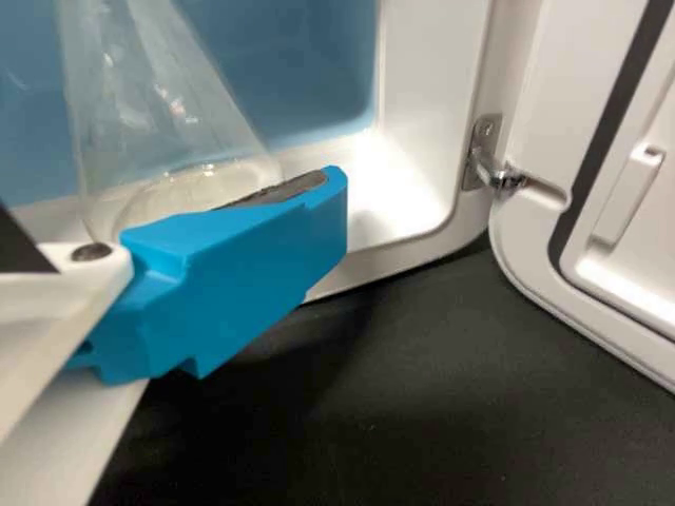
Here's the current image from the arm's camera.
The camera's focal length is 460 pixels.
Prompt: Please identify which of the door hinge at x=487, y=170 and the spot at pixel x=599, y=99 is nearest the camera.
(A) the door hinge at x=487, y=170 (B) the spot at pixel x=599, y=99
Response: B

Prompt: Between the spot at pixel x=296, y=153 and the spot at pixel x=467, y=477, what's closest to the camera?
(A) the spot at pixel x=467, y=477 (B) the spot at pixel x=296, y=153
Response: A

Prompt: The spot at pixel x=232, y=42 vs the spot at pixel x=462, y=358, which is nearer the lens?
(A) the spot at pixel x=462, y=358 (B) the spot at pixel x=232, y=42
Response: A

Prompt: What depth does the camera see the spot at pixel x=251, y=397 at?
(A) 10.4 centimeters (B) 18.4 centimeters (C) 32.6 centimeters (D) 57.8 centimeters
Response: B

